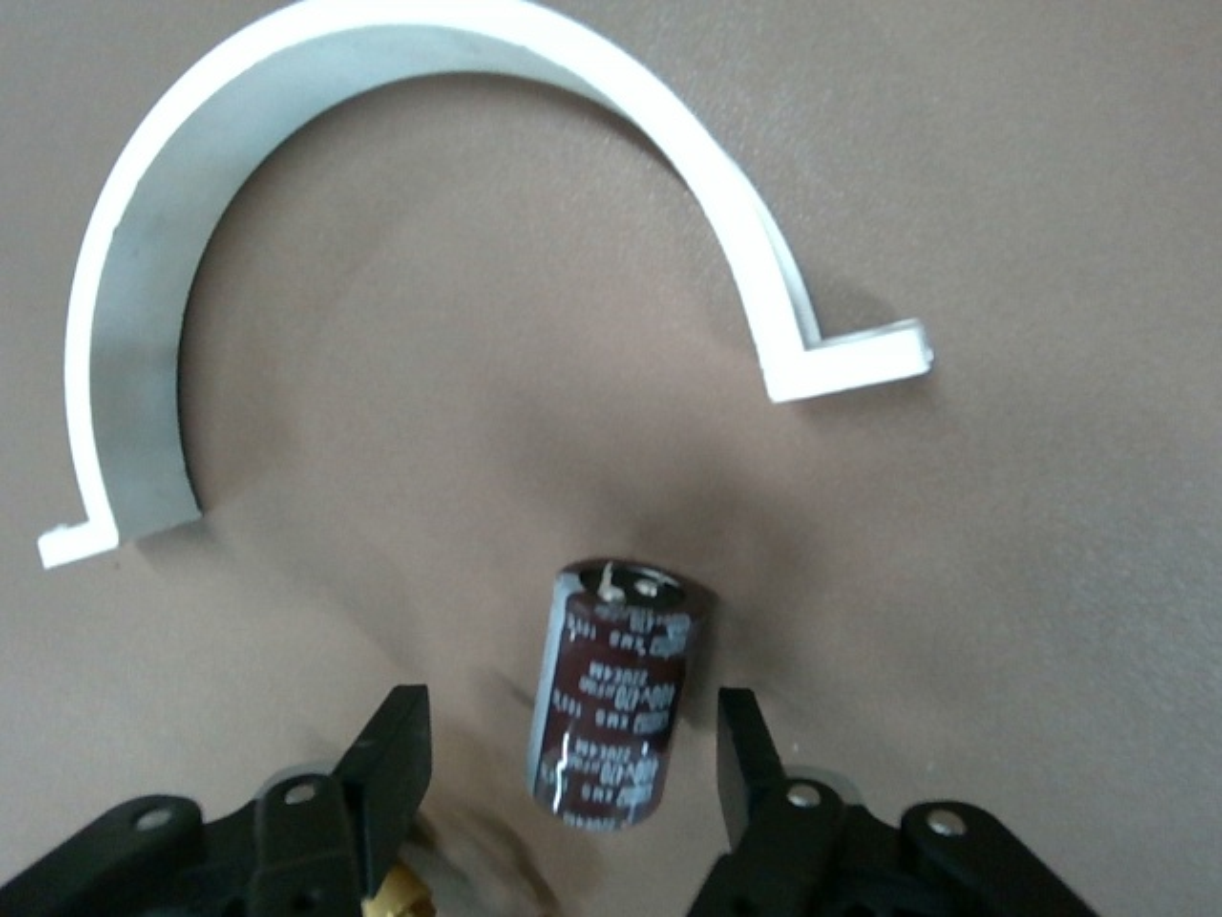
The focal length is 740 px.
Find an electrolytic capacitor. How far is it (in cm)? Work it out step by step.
Location: (615, 692)
Edge pixels: (591, 827), (635, 561)
Apparent size = √((635 − 591)² + (827 − 561)²) = 270 px
True size ≈ 5.2 cm
Distance = focal length × true size / apparent size = 740 × 5.2 / 270 = 14.3 cm
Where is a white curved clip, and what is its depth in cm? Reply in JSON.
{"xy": [149, 306], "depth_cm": 16.7}
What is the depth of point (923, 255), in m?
0.14
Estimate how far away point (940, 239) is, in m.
0.14
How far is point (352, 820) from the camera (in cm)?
11.6
